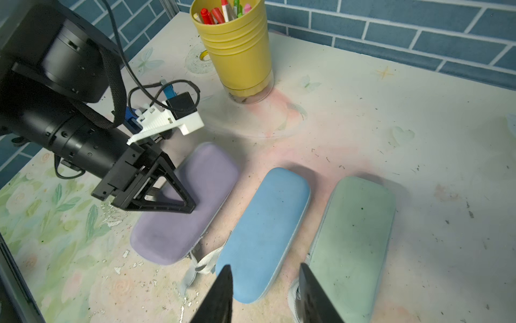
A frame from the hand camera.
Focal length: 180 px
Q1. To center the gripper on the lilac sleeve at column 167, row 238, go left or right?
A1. left

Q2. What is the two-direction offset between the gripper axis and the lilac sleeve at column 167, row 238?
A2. left 12.3 cm, then down 9.6 cm

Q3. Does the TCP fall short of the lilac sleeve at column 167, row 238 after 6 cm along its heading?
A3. yes

